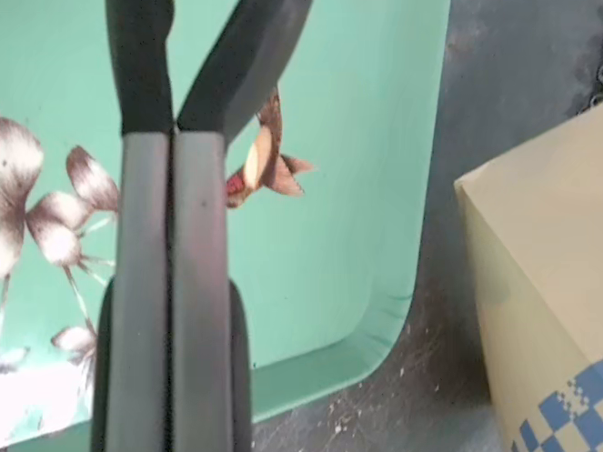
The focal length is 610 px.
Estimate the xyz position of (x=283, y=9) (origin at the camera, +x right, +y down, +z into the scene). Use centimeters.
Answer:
(-0.3, -3.2, 9.4)

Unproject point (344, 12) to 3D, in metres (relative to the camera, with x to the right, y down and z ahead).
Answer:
(0.017, -0.093, 0.286)

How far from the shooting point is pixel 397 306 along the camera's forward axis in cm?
35.0

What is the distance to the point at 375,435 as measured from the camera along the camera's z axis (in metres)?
0.392

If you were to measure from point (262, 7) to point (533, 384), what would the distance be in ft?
0.949

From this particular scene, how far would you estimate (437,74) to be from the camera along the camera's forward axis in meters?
0.332

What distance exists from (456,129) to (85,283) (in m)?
0.269

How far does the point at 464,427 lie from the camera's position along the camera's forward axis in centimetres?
49.0

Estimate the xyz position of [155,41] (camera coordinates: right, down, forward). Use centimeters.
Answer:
(-2.2, -2.6, 8.6)

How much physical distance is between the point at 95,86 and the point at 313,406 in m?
0.207

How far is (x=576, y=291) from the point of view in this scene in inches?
12.30

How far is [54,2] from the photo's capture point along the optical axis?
0.171 m

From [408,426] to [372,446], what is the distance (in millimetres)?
41

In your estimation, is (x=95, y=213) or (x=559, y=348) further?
(x=559, y=348)

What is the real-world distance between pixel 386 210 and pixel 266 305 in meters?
0.094

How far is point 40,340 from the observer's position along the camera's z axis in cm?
19.3

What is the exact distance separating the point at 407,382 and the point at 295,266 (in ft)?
0.497

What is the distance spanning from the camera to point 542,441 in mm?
338

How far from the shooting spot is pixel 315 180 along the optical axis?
29.3 cm
